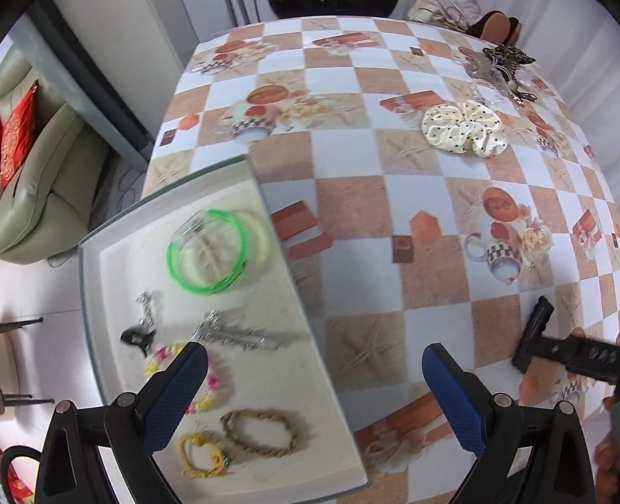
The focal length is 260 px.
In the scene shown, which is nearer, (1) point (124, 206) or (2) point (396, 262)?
(2) point (396, 262)

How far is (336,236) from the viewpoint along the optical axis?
8.86 inches

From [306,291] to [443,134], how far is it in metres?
0.216

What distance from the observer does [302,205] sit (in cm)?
23.5

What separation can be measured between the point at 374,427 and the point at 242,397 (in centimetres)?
11.3

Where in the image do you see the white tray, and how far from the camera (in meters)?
(284, 365), 0.192 meters

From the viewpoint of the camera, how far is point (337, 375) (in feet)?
0.628

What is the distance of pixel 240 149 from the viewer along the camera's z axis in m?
0.259

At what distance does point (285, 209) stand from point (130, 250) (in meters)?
0.173

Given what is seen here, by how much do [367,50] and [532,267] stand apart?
376 mm

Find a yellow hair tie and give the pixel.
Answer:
(203, 454)

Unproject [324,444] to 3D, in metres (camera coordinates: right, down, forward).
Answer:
(0.012, 0.157, 0.171)

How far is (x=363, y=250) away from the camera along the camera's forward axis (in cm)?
22.0

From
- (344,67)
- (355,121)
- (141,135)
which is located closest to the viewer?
(355,121)

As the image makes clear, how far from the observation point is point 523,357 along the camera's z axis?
17.4 cm

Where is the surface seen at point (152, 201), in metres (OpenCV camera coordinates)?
(-0.152, -0.051, 0.215)

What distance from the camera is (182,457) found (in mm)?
164

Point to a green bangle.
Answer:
[177, 269]

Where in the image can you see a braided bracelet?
(262, 433)

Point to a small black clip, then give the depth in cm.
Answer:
[137,338], 19.0 cm

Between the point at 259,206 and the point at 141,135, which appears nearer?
the point at 259,206

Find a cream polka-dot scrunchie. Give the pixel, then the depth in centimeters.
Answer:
[464,130], 21.8 centimeters

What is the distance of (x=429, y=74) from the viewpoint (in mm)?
289
